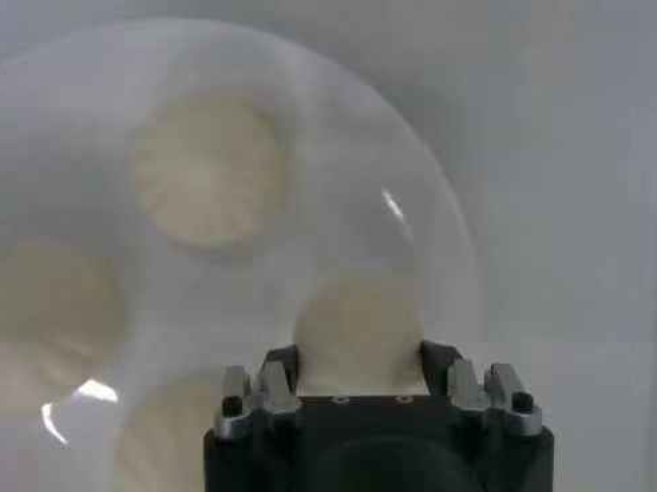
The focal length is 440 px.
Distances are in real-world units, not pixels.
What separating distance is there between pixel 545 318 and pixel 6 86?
35.3cm

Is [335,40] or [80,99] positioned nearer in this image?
[80,99]

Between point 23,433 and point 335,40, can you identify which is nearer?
point 23,433

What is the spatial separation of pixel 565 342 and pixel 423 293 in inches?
5.21

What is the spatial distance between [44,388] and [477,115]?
0.308 meters

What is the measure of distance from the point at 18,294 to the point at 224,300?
0.101 meters

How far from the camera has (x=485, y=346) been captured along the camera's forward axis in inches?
12.01

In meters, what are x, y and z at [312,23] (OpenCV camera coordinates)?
(-0.010, -0.138, 0.276)

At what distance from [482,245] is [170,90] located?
8.62 inches

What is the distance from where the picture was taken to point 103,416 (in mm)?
240

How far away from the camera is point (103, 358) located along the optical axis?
0.235 metres

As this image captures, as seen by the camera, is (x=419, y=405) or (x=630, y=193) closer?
(x=419, y=405)

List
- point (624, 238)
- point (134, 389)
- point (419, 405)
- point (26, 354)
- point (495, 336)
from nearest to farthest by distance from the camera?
point (419, 405) < point (26, 354) < point (134, 389) < point (495, 336) < point (624, 238)

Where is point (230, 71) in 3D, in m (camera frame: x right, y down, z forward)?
(-0.052, -0.094, 0.240)

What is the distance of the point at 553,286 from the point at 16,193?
13.46 inches

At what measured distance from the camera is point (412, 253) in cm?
27.8

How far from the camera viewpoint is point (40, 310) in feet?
0.740

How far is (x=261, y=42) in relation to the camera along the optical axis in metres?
0.238

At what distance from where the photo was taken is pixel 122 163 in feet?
0.790

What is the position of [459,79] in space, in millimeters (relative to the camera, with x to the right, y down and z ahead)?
(91, -115, 302)

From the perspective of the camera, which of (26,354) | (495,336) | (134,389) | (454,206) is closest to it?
(26,354)

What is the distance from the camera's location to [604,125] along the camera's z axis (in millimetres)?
334

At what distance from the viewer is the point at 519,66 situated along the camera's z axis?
315mm
